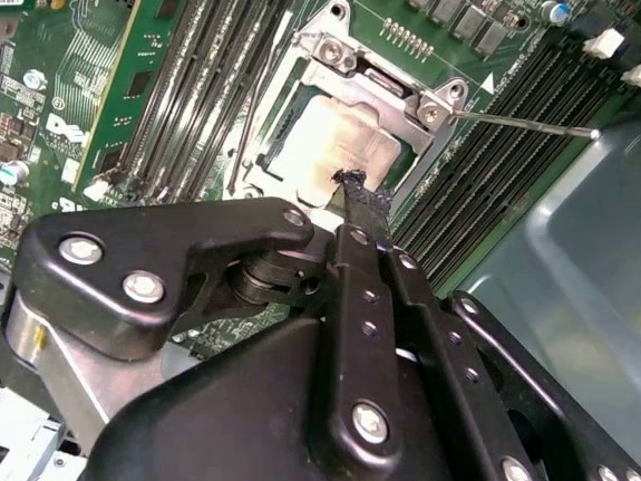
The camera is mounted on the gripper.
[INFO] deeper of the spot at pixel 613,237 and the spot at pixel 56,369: spot at pixel 613,237
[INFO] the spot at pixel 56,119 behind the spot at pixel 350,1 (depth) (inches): 1.0
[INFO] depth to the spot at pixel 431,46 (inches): 6.6
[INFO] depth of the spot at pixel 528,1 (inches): 6.3
